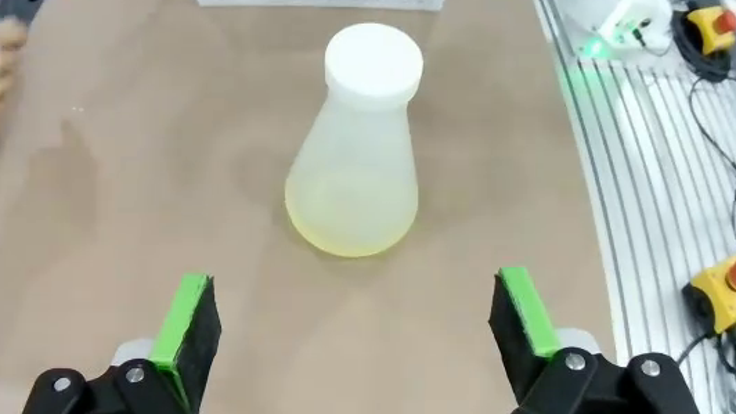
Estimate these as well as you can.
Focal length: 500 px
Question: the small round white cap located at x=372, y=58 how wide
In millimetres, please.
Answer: 49 mm

